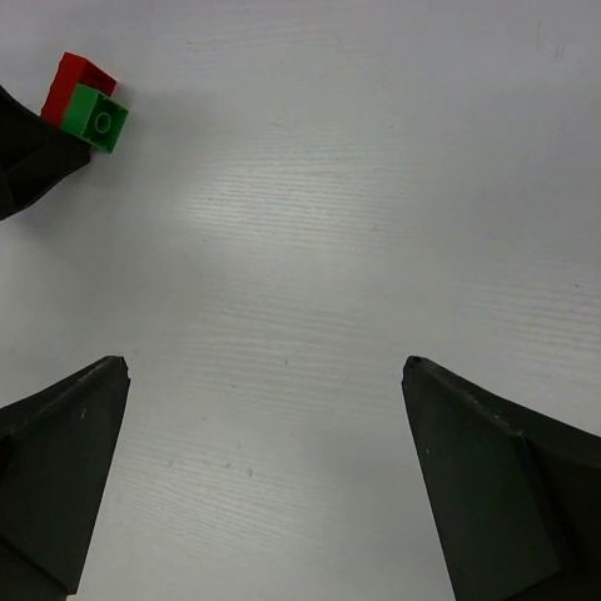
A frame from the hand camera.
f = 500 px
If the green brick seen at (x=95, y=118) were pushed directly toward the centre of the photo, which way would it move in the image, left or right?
Right

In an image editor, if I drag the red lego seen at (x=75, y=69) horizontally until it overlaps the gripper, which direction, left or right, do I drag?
Right

